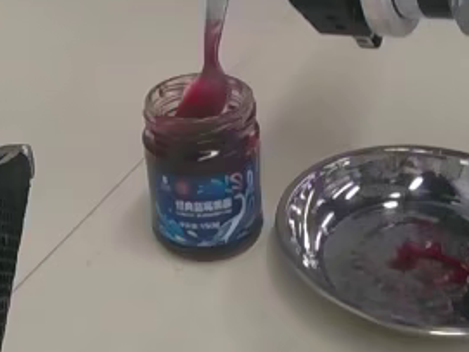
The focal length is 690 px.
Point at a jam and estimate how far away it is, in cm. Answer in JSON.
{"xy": [201, 165], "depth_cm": 31.7}
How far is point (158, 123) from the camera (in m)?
0.32
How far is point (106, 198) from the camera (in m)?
0.41
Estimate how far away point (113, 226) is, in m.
0.38
